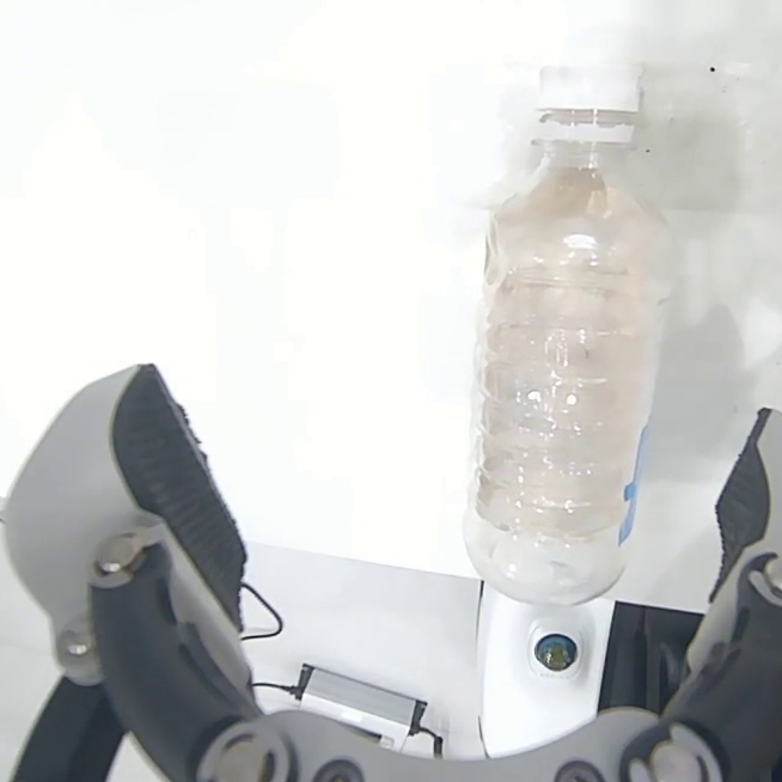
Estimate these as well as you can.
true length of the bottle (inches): 6.8
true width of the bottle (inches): 2.4
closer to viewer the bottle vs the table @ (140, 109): bottle
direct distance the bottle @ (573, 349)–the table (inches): 7.5
